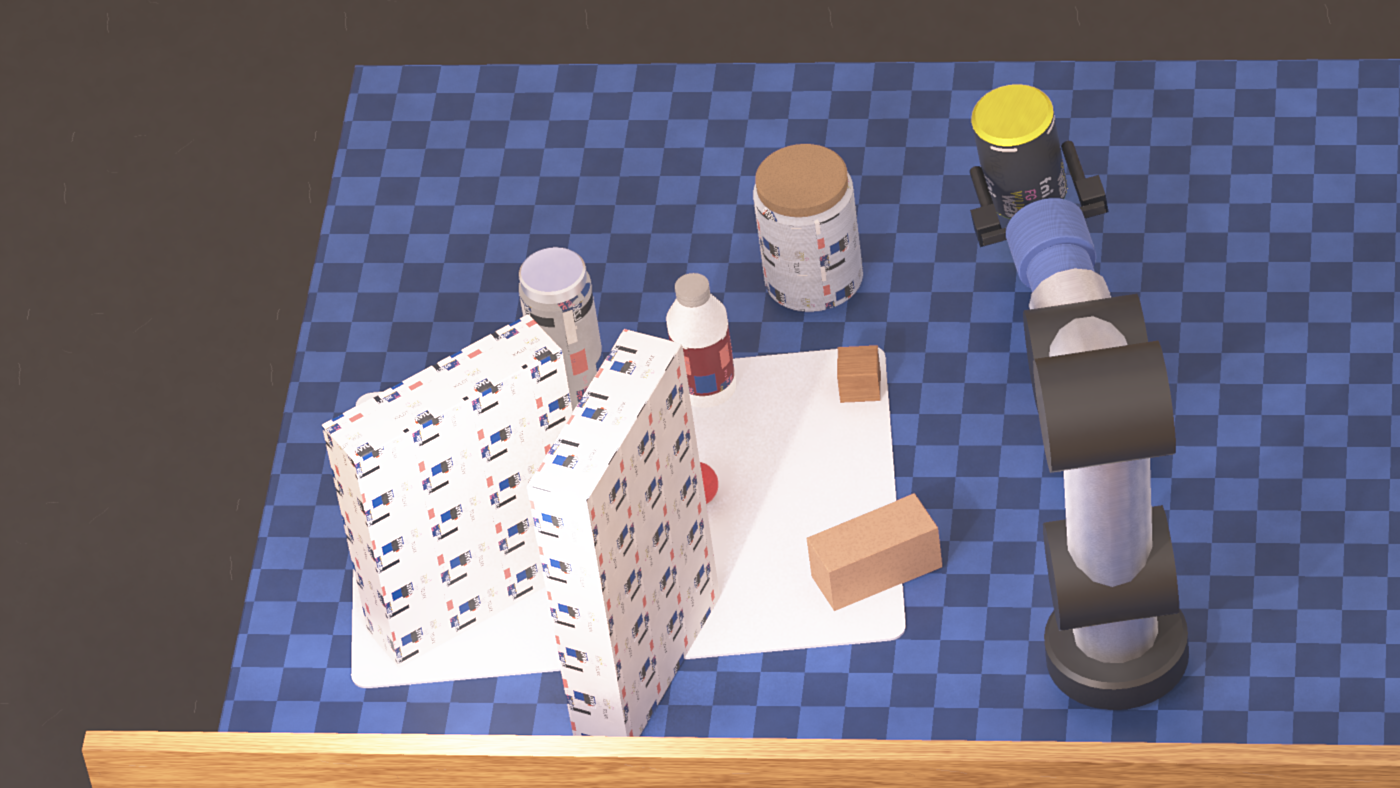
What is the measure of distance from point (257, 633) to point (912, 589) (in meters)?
0.572

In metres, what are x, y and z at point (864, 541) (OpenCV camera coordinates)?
(0.141, 0.127, 4.863)

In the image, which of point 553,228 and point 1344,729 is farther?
point 553,228

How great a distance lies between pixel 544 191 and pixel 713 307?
341 mm

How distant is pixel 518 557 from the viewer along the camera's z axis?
16.044ft

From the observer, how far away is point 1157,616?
473.6 centimetres

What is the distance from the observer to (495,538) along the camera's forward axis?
4858 millimetres

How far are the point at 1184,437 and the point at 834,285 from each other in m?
0.358

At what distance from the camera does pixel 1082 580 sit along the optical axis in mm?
4687

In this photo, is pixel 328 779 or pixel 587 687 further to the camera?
pixel 587 687

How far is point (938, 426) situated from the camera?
502.3cm

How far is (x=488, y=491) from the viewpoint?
481.7cm

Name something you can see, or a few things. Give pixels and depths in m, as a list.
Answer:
- box [625, 537]: 4.666 m

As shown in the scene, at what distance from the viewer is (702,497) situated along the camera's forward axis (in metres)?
4.808

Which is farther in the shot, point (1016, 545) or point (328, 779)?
point (1016, 545)

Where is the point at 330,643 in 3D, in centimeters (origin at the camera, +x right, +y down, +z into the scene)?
(-32.1, 21.7, 491.9)

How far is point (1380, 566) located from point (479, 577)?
77.3 cm

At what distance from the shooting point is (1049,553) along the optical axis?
15.453 ft
